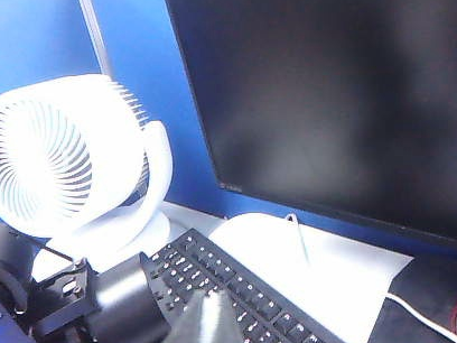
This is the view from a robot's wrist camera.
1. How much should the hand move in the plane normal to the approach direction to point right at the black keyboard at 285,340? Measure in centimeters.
Shift 3.0cm right and 36.9cm down.
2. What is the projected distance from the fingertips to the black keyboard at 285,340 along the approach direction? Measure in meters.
I'd say 0.235m.
